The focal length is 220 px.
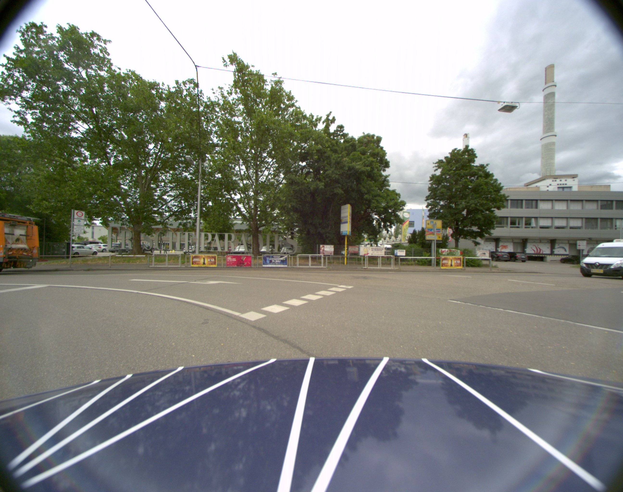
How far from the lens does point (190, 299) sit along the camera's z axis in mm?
6539

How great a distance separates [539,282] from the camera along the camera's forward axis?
36.4ft

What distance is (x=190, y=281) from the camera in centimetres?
971

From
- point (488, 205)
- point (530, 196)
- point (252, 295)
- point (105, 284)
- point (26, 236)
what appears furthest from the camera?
point (530, 196)

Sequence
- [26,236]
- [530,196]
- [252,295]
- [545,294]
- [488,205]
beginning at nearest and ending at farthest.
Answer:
[252,295] < [545,294] < [26,236] < [488,205] < [530,196]

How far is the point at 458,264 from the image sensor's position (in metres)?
15.8

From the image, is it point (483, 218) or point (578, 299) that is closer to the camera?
point (578, 299)

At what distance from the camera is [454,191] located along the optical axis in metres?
23.3

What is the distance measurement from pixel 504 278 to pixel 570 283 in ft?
8.58

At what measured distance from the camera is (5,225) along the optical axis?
1175cm

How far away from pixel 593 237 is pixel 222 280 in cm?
6137

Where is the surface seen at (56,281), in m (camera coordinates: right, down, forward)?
(-11.38, 1.48, 9.69)

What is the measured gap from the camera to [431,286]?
9.12m

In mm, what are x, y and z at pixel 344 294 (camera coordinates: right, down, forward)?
(1086, 1568, 7440)

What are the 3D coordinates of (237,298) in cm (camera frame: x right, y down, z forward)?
(-232, 154, 677)

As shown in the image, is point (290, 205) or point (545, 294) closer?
point (545, 294)

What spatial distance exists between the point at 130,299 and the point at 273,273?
824 cm

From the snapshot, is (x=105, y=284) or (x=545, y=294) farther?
(x=105, y=284)

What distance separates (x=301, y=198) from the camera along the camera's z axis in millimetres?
17467

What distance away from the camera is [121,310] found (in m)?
5.44

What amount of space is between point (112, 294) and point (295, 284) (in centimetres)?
619

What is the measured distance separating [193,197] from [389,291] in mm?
24900

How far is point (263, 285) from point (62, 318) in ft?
17.5
